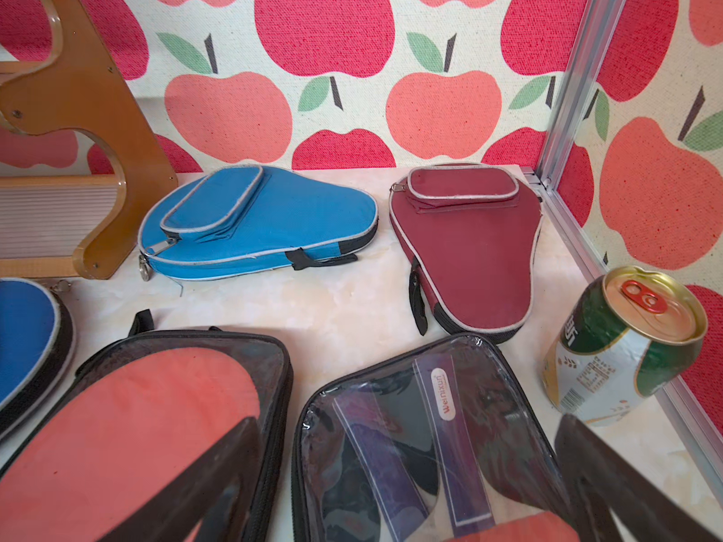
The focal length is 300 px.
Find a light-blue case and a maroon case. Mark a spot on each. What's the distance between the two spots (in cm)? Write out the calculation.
Light-blue case: pixel (255, 225), depth ≈ 35.1 cm
Maroon case: pixel (471, 249), depth ≈ 32.9 cm
Difference in the image plane ≈ 24.7 cm
Depth difference = 35.1 - 32.9 = 2.2 cm
Distance = √(difference in the image plane² + depth difference²) = √(24.7² + 2.2²) = 24.8 cm
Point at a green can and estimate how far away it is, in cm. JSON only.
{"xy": [627, 347], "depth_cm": 17.4}
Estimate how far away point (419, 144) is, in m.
0.52
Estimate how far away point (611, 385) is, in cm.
19.1
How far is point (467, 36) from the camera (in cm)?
42.5
